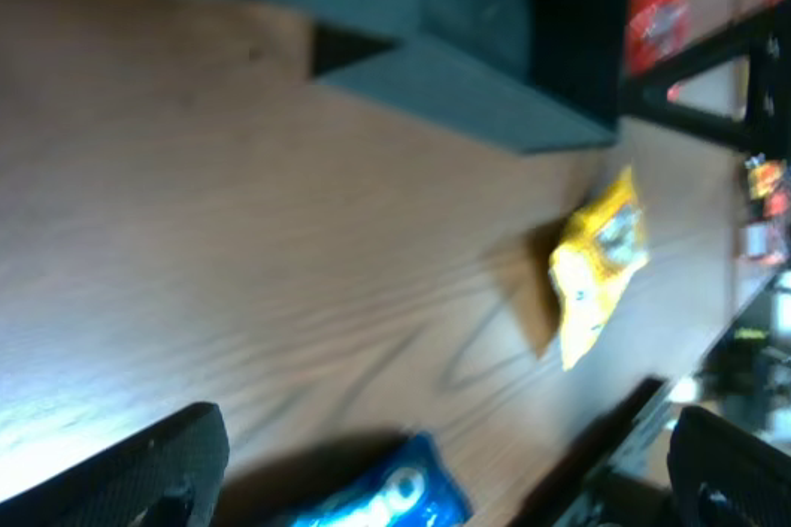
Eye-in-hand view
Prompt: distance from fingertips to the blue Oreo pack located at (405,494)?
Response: Estimated at 0.184 m.

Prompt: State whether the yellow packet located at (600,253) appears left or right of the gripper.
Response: The yellow packet located at (600,253)? right.

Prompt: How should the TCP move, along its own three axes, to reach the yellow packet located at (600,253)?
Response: Shift 0.135 m right, 0.107 m down and 0.307 m forward.

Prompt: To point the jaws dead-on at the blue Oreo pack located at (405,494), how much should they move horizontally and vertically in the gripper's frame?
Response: You'd move 0.020 m left and 0.152 m down.

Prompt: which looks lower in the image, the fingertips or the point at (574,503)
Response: In the image, the point at (574,503) appears lower than the fingertips.

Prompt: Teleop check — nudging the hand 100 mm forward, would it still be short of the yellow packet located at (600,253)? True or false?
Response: true

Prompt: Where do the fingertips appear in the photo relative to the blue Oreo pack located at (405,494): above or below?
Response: The fingertips appear above the blue Oreo pack located at (405,494) in the photo.

